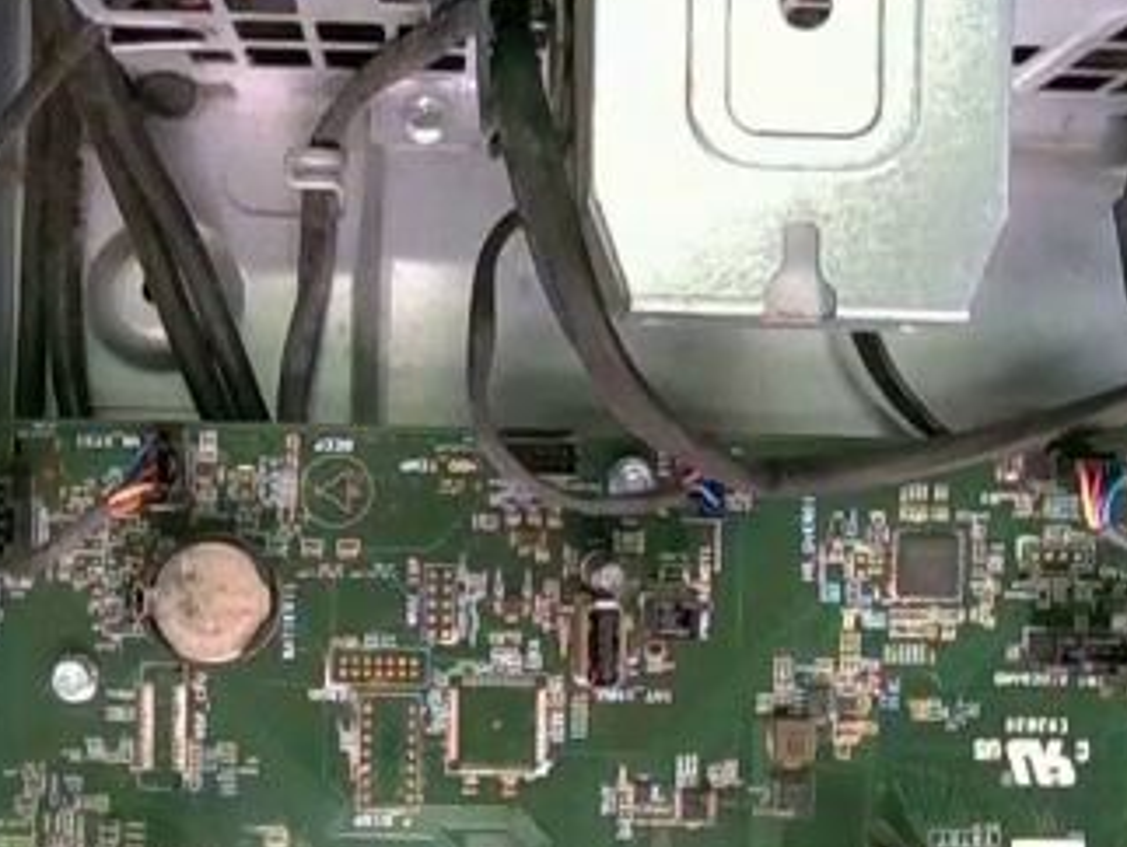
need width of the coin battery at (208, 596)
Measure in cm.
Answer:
2 cm
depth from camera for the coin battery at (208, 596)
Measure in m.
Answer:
0.23 m
